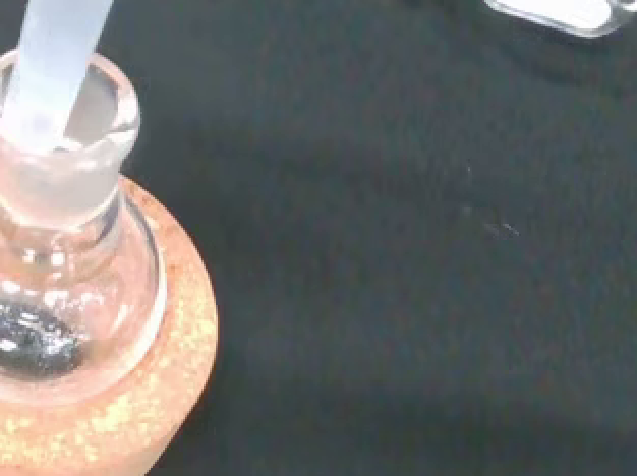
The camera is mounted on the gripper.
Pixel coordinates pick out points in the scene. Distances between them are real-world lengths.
> Next, the distance between the point at (x=180, y=37) and the point at (x=570, y=387). Reply in plain English.
Estimated: 14.4 centimetres.
> How far does the camera sit from the point at (x=180, y=37)? Reply in plain English.
Depth: 35.0 centimetres.
> Report the depth value at the point at (x=570, y=387). Reply in plain English.
Its depth is about 33.5 centimetres.
> Can you tell how far the point at (x=241, y=88) is from the camera? Reply in plain English.
It's 34.8 centimetres away.
